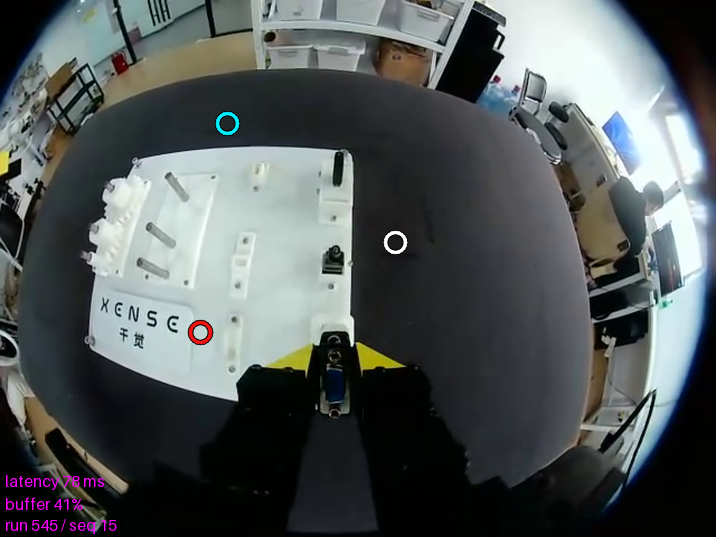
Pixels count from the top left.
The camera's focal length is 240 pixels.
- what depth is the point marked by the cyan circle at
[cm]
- approx. 24.8 centimeters
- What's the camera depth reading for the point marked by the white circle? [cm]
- approx. 22.7 centimeters
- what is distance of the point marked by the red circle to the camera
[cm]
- approx. 16.9 centimeters
